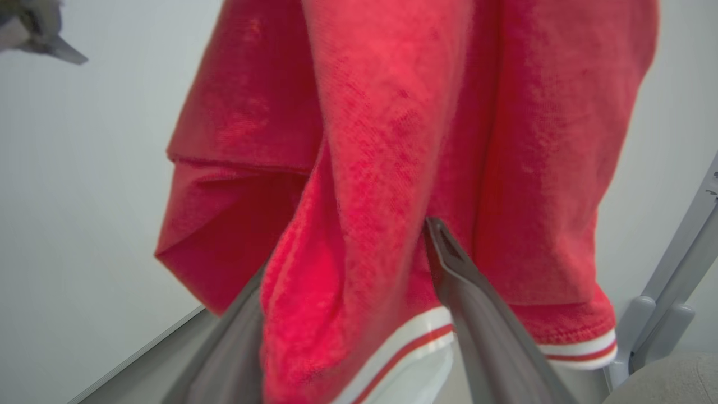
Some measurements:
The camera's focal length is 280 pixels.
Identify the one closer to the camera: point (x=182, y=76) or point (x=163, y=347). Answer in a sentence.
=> Of point (x=182, y=76) and point (x=163, y=347), the shallower in depth is point (x=182, y=76).
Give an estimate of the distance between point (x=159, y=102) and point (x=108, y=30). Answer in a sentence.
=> Between point (x=159, y=102) and point (x=108, y=30), the distance is 13.3 cm.
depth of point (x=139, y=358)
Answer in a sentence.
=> The distance from the camera to point (x=139, y=358) is 63.9 cm.
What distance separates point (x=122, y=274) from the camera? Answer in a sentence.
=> Relative to the camera, point (x=122, y=274) sits at a depth of 52.6 cm.
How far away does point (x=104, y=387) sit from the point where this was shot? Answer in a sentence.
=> The distance between the camera and point (x=104, y=387) comes out to 56.8 cm.
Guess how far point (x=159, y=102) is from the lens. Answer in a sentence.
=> Relative to the camera, point (x=159, y=102) sits at a depth of 52.2 cm.
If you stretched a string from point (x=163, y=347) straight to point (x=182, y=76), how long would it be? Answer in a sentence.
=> The distance of point (x=163, y=347) from point (x=182, y=76) is about 64.4 cm.
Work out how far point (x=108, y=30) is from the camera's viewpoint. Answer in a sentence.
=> The camera depth at point (x=108, y=30) is 42.8 cm.
